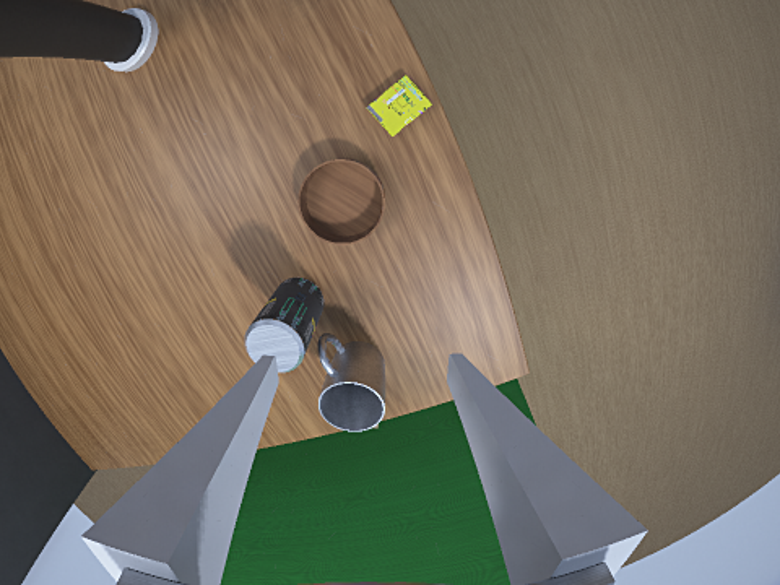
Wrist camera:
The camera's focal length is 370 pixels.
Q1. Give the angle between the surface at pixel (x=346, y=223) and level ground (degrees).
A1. 0°

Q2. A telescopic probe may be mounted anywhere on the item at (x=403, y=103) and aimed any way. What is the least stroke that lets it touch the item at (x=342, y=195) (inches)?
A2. 1.7 inches

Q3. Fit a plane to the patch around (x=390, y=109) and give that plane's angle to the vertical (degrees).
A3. 90°

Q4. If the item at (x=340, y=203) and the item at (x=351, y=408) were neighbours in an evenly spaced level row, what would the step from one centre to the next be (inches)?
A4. 9.0 inches

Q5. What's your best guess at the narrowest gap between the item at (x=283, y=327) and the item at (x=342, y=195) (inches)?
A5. 2.6 inches

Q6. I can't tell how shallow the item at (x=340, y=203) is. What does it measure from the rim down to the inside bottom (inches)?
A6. 1.1 inches

